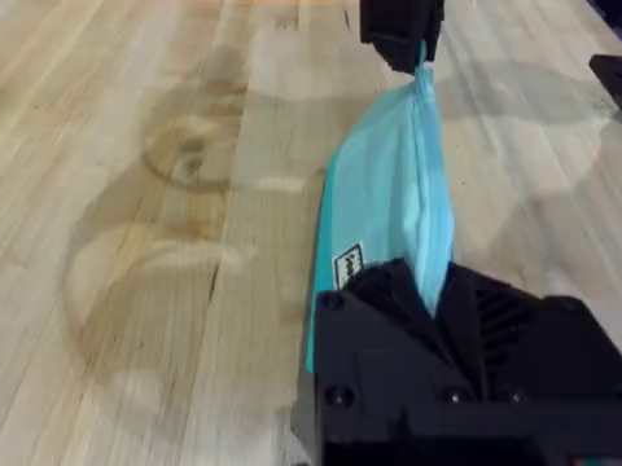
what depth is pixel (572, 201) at 38.6 cm
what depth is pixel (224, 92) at 44.6 cm
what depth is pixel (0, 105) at 40.5 cm
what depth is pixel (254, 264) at 31.5 cm
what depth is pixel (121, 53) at 47.7 cm
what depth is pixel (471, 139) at 43.1 cm
